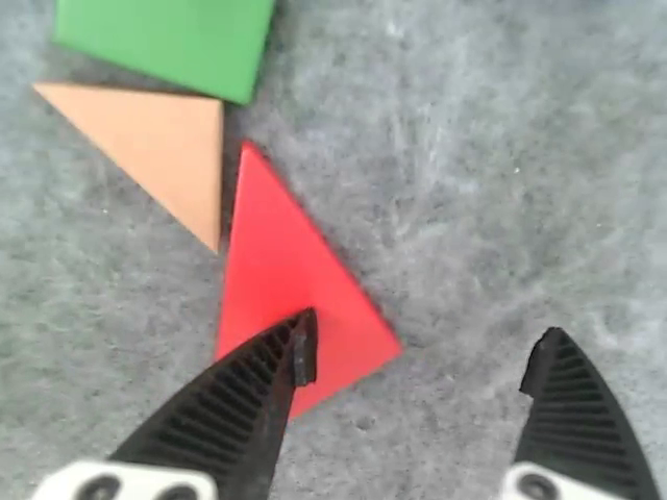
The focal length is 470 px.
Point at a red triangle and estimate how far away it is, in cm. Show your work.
Pixel: (279, 273)
Edges: (220, 322), (327, 244)
Size in pixels = √((327 − 220)² + (322 − 244)²) = 132 px
True size ≈ 3.4 cm
Depth = focal length × true size / size in pixels = 470 × 3.4 / 132 = 12.1 cm
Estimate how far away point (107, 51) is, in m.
0.084
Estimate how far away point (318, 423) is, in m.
0.142
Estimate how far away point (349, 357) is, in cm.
12.8
